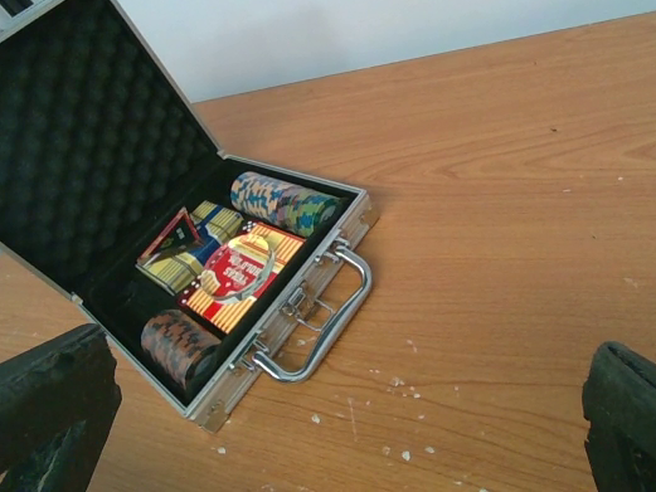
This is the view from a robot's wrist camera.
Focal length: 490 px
<question>How far is the handle at column 331, row 329 from the end effector fingertips? Round it. Tell me briefly.</question>
<answer>26 centimetres away.</answer>
<question>What's the camera's distance to the case at column 77, row 149? Round it. Tell me briefly.</question>
<answer>Approximately 43 centimetres.</answer>
<question>which way to nudge the arm for the case at column 77, row 149, left or right
Tell me briefly.</question>
<answer>Looks like left.</answer>
